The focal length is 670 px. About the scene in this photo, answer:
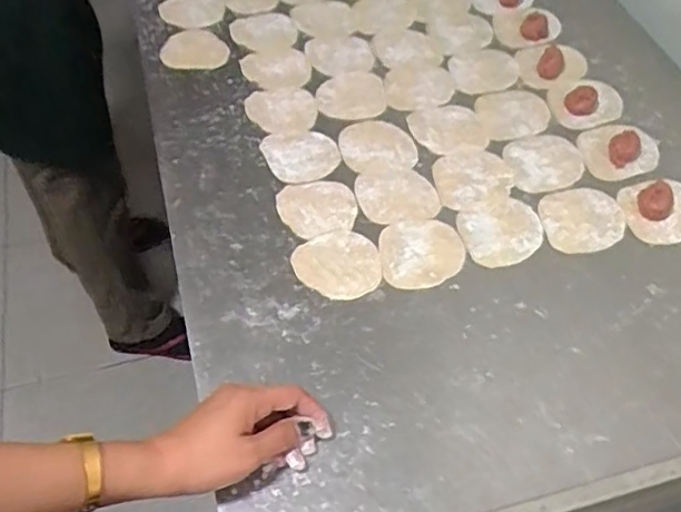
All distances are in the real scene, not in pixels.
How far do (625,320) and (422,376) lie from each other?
0.620ft

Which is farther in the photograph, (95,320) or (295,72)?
(95,320)

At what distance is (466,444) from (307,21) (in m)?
0.521

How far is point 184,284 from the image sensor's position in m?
0.588

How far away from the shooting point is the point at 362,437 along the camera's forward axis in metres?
0.514

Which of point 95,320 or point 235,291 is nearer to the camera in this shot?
point 235,291

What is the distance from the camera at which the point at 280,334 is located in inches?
22.42

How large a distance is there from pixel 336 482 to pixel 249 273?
8.02 inches

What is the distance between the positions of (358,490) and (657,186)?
40.0 centimetres

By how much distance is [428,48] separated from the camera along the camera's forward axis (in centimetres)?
79.1

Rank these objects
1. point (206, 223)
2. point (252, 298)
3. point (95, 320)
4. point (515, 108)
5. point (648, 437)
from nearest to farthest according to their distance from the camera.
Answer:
point (648, 437) < point (252, 298) < point (206, 223) < point (515, 108) < point (95, 320)

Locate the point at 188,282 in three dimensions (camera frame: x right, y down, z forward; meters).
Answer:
(-0.133, 0.023, 0.587)

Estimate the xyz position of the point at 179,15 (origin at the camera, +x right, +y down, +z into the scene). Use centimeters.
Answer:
(-18.5, -27.7, 77.7)

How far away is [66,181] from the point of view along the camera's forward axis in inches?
42.72

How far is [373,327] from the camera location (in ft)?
1.875

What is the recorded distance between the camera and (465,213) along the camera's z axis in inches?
25.48

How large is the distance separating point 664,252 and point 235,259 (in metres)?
0.396

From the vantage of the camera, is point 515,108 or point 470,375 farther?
point 515,108

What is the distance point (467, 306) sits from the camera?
1.911 ft

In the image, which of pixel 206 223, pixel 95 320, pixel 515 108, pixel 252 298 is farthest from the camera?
pixel 95 320

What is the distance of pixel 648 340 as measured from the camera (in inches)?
22.57

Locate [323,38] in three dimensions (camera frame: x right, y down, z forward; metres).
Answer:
(-0.020, -0.252, 0.785)

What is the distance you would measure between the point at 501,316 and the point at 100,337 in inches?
41.75
